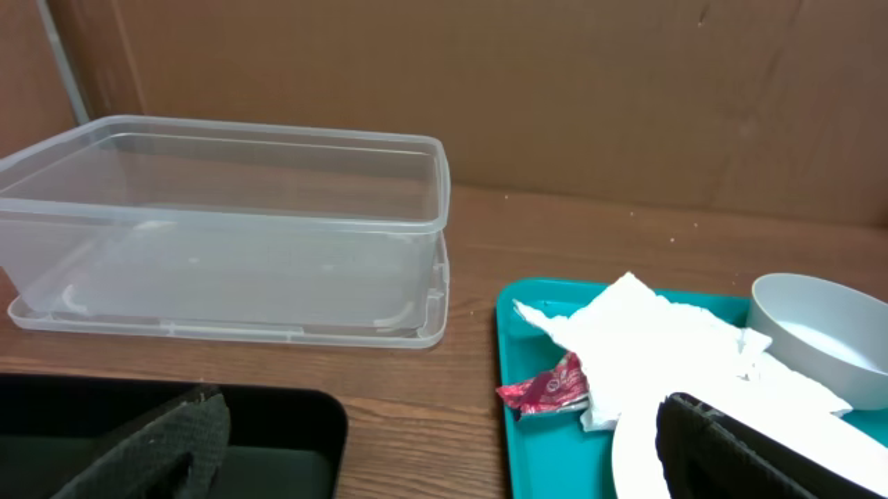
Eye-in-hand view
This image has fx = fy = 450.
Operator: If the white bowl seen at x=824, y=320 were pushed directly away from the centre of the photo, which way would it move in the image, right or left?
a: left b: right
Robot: b
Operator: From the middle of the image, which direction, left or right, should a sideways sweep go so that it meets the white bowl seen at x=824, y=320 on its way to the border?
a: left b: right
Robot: b
